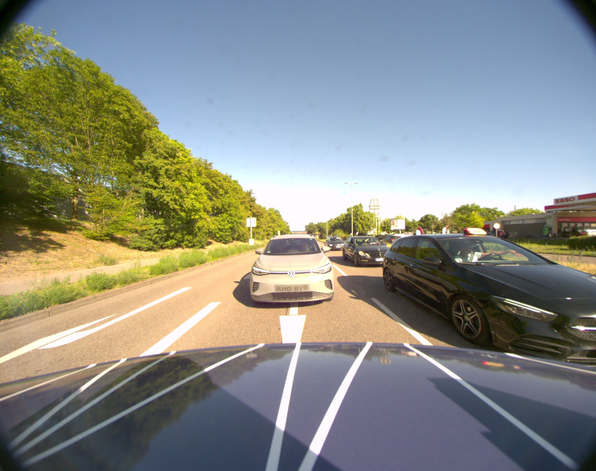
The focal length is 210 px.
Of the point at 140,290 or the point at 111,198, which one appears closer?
the point at 140,290

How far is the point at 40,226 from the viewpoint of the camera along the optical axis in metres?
11.2

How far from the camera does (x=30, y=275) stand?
306 inches

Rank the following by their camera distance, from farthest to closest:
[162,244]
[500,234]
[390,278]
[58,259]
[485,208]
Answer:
[485,208] > [500,234] > [162,244] > [58,259] > [390,278]

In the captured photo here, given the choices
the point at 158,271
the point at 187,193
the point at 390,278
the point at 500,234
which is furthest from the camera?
the point at 500,234

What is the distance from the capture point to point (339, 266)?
1123cm

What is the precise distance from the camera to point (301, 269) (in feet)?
14.7

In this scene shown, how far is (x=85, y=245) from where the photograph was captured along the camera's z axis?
12.0 meters

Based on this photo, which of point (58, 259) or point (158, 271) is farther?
point (58, 259)

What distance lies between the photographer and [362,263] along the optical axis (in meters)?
9.62

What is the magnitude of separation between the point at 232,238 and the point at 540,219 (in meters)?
52.3

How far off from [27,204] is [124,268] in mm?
5248

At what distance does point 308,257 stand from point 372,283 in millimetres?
3191

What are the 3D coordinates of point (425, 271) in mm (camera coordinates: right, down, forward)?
(2214, 596, 3672)

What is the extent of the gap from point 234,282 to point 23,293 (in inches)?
230

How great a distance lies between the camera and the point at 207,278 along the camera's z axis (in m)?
9.14

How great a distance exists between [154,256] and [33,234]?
540 cm

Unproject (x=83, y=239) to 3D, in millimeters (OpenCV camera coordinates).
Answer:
(-12938, 79, 12530)

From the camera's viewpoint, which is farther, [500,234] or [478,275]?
[500,234]

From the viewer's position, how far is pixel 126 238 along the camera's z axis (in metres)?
13.4

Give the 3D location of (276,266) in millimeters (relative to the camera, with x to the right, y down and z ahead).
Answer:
(-503, 635, 4621)

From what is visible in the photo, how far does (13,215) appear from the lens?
10.9m

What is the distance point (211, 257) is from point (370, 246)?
10224 millimetres
